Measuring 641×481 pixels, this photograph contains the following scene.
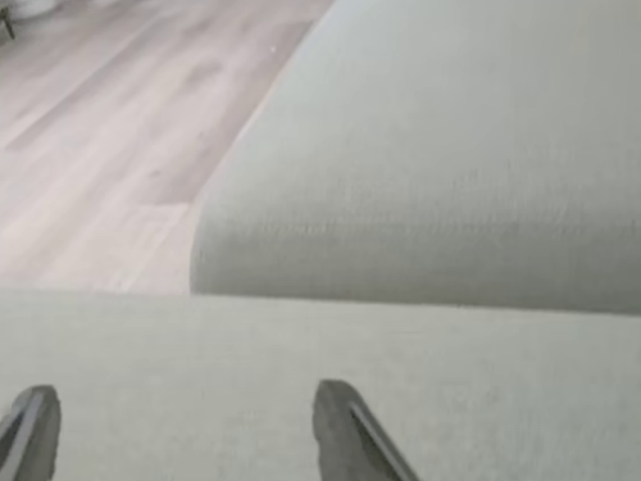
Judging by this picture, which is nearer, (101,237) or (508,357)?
(508,357)

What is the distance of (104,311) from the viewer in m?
0.445

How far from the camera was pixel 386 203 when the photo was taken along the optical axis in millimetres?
591

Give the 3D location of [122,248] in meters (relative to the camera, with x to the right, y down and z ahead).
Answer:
(-0.399, 0.009, 1.251)

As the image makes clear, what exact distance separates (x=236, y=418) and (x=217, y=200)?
1.152 ft

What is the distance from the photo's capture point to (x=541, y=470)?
296 mm

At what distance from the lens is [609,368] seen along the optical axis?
36.3 cm

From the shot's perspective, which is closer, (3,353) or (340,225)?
(3,353)

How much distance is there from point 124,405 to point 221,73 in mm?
1845

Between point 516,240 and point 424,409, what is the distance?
0.260 m

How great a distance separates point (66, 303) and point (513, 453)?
32.8cm

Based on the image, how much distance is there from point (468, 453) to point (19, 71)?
2649mm

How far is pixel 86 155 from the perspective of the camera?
1.670 meters

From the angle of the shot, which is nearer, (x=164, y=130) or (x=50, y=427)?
(x=50, y=427)

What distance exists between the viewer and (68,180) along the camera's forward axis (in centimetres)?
155.9

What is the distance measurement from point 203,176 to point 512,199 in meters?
1.010

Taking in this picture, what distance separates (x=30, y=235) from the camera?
1336 millimetres

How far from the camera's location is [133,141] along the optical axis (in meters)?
1.706

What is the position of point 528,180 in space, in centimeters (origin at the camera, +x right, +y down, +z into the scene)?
(16.5, -4.6, 58.0)

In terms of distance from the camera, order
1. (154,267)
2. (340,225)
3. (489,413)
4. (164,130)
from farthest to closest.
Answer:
(164,130) → (154,267) → (340,225) → (489,413)

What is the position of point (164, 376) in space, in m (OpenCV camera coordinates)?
(-0.093, 0.081, 0.368)

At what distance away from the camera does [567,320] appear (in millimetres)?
415

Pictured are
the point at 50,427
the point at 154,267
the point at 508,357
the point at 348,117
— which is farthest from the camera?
the point at 154,267
